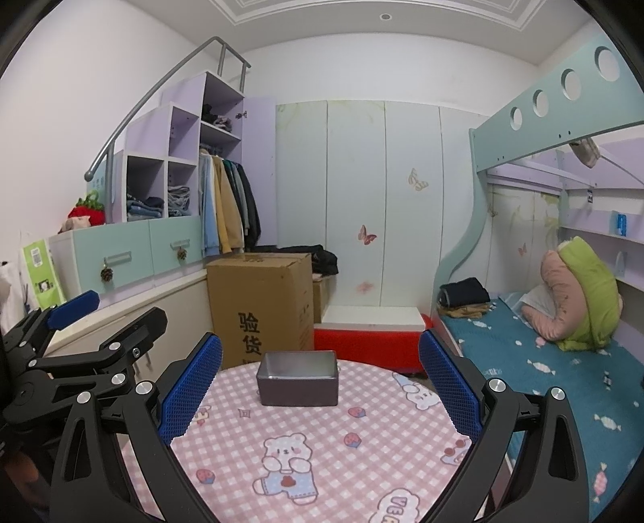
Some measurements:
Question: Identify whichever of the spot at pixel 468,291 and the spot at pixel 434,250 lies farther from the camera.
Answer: spot at pixel 434,250

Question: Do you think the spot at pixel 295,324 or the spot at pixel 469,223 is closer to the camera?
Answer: spot at pixel 295,324

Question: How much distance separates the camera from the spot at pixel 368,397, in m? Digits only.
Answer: 0.43

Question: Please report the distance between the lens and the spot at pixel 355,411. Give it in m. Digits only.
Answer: 0.39

